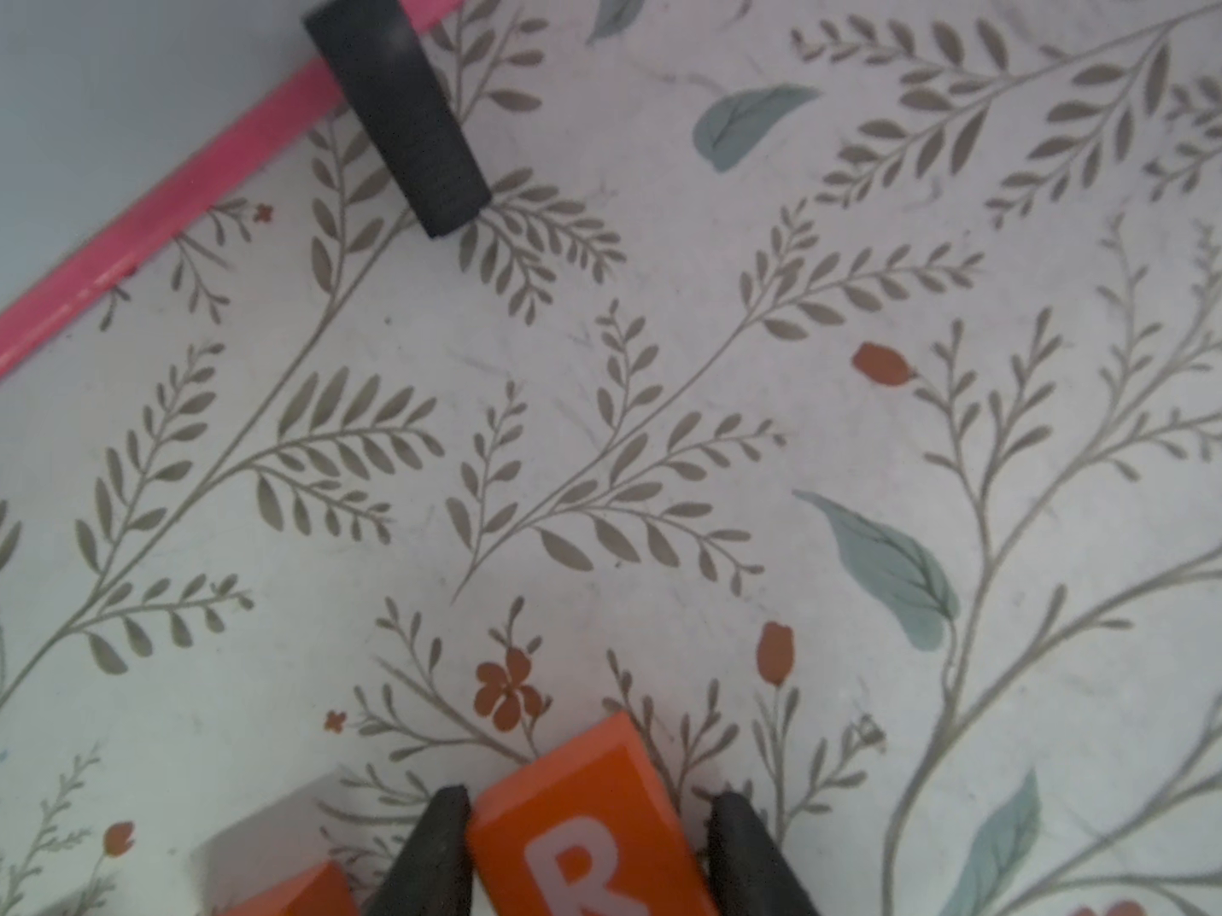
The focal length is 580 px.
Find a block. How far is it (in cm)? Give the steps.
Pixel: (586, 862)
Endpoints: (499, 914), (679, 824)
Apparent size = √((679 − 499)² + (914 − 824)²) = 201 px
Physical size ≈ 3.0 cm
Depth = focal length × physical size / apparent size = 580 × 3.0 / 201 = 8.7 cm
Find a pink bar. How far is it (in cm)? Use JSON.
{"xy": [306, 97], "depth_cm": 9.0}
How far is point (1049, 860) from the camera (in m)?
0.09
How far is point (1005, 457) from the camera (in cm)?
9.8
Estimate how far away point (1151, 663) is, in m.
0.09
